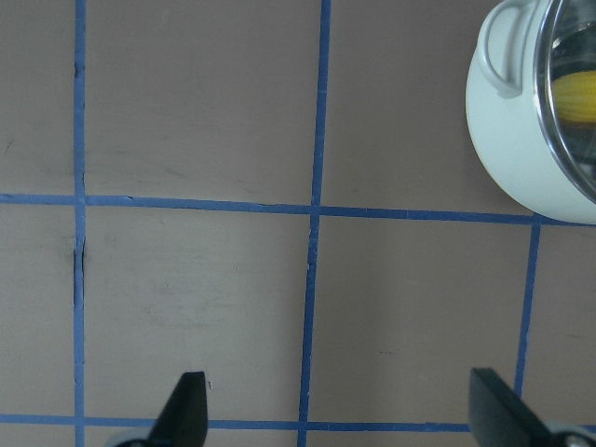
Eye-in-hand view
Estimate depth: the pot.
About 14 inches
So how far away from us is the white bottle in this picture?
I don't see the white bottle anywhere in the frame.
